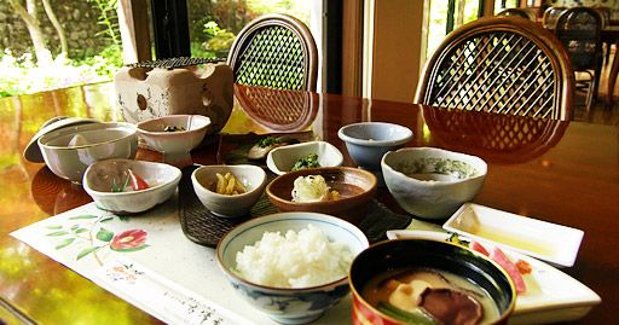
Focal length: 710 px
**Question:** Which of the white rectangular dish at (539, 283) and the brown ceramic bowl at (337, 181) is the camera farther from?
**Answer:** brown ceramic bowl

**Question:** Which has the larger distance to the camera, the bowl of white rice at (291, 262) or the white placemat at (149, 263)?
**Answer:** white placemat

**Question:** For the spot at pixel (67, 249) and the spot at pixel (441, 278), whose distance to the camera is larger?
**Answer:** spot at pixel (67, 249)

